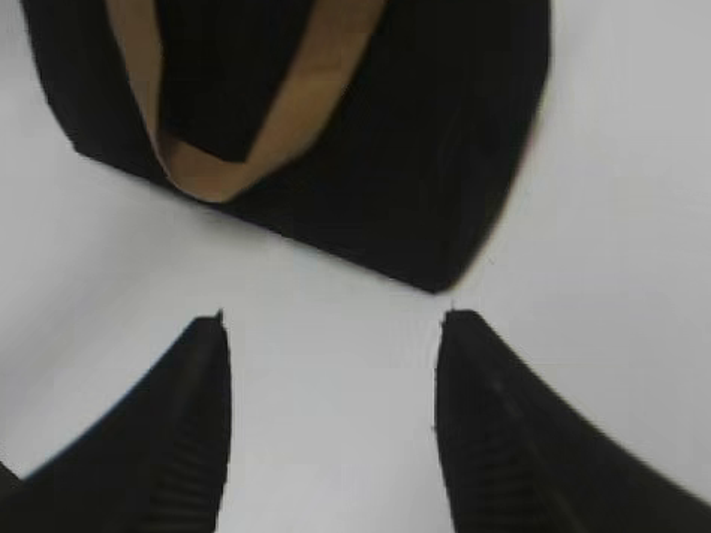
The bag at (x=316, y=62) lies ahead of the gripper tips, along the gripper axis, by 214 mm.
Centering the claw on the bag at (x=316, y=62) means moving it 5 mm left and 6 mm up.
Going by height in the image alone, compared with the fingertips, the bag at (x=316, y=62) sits higher.
